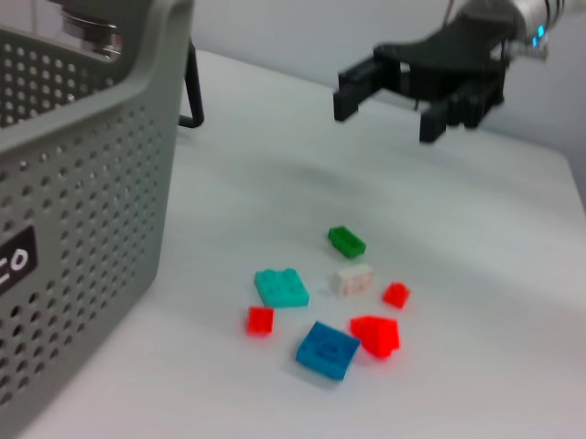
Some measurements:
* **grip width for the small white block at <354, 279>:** 2cm
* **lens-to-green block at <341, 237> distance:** 46cm
